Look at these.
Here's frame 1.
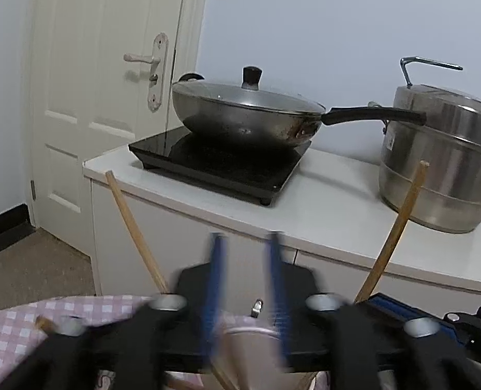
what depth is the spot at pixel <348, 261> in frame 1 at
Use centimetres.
The camera is 41.7cm from the spot at pixel <348, 261> in frame 1.

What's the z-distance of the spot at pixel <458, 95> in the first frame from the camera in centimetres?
43.6cm from the camera.

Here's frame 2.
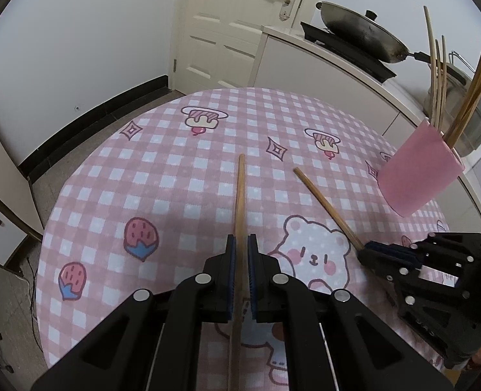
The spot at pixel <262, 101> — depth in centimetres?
I'd estimate 24.9cm.

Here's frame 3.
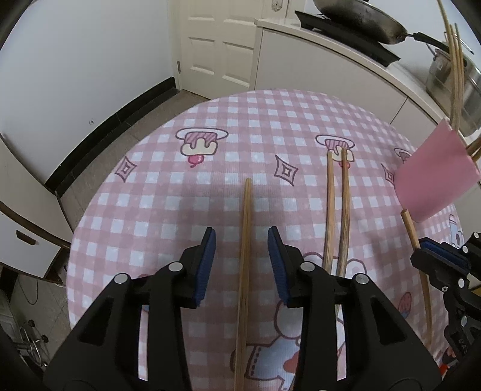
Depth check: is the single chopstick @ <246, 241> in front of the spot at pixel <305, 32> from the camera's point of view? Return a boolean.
true

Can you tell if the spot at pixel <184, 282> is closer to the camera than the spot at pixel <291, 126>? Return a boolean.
true

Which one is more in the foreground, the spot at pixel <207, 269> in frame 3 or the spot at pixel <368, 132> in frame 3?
That would be the spot at pixel <207, 269> in frame 3.

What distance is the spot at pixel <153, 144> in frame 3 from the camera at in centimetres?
The camera is 17.1cm from the spot at pixel <153, 144> in frame 3.

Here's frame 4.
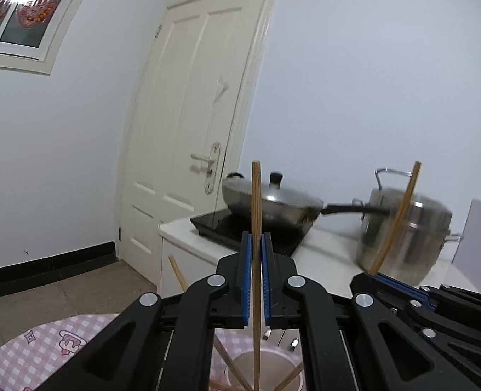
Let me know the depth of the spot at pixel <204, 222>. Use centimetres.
Around 57.0cm.

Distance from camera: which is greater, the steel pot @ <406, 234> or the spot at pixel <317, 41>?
Probably the spot at pixel <317, 41>.

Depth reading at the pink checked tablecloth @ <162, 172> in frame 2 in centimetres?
I'd estimate 15.6cm.

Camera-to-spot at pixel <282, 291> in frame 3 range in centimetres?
Looks like 7.3cm.

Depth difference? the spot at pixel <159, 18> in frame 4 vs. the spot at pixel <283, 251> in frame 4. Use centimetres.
It's 70.3cm deeper.

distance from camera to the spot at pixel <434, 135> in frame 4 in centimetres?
I'd estimate 58.9cm.

